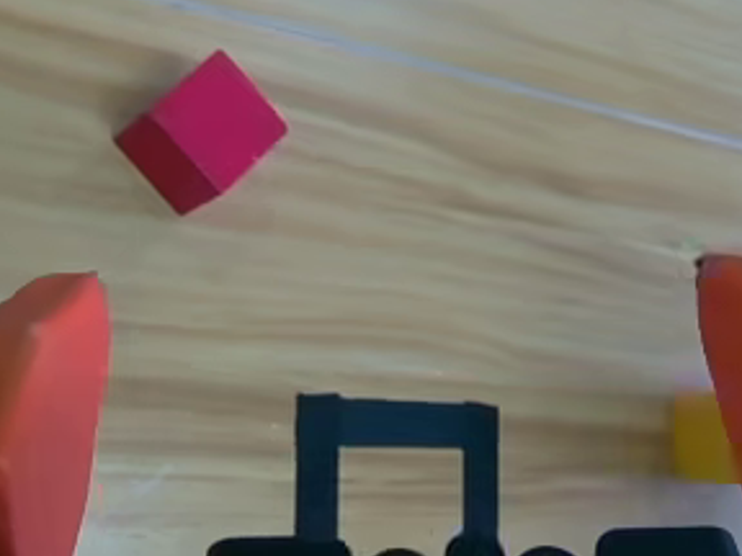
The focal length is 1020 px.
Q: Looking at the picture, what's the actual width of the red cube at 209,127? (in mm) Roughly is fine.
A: 53
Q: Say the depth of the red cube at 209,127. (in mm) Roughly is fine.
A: 363
